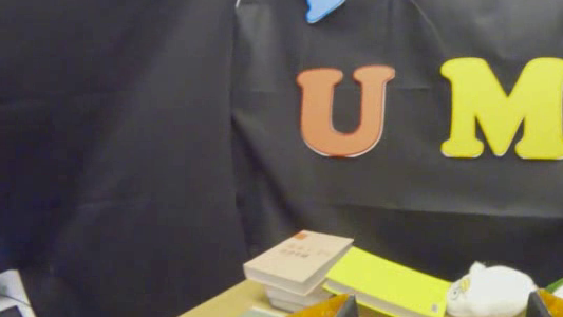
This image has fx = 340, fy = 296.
Prompt: Compute the depth of the white plush toy at pixel (x=491, y=291) in camera coordinates. A rough figure will do.
Response: The depth is 529 mm.

Prompt: Could you check which is nearer to the camera, point (x=363, y=235) or the flat yellow book at pixel (x=388, y=285)?
Response: The flat yellow book at pixel (x=388, y=285) sits closer.

Prompt: Compute the depth difference, point (x=264, y=244) minus point (x=416, y=49). A rough figure will do.
Response: Something like 421 mm.

